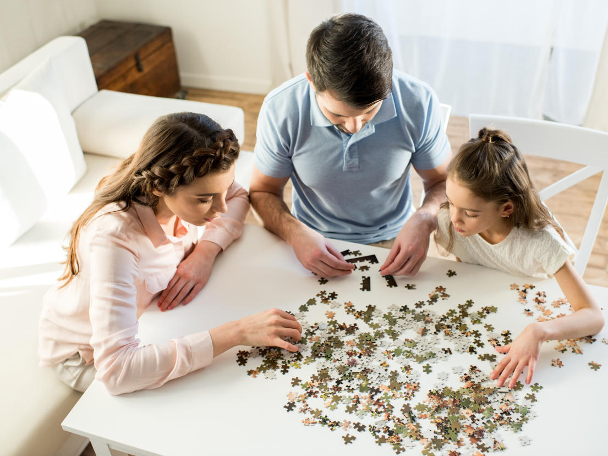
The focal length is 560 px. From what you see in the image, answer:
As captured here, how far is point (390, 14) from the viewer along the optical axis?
3722 mm

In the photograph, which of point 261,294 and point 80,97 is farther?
point 80,97

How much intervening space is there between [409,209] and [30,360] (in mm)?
1445

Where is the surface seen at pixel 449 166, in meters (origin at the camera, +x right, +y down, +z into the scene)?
(0.40, -0.17, 1.53)

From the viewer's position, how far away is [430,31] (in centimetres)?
378

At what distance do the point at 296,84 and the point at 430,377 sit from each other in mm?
975

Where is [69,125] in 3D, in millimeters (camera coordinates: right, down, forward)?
(-1066, -468, 2555)

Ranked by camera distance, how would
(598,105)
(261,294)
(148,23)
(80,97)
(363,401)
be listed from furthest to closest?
(148,23) > (598,105) > (80,97) > (261,294) > (363,401)

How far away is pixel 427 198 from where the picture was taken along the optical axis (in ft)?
6.19

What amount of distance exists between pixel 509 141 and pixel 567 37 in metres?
2.43

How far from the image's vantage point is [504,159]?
1476 mm

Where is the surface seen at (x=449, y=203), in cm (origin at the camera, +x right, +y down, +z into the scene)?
(44, -8, 169)

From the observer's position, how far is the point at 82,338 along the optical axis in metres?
1.67

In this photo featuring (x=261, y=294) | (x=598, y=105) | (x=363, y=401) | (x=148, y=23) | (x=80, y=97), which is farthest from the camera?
(x=148, y=23)

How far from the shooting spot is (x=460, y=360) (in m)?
1.35

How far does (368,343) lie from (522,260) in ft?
1.66

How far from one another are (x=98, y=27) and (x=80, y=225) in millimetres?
3070

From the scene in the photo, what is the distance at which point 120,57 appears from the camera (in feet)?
11.7

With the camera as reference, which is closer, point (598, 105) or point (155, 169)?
point (155, 169)

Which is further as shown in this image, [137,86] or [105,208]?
[137,86]

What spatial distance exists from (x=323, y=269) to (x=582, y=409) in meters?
0.71

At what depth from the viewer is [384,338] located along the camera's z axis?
1.42 m

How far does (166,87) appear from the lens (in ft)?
13.9
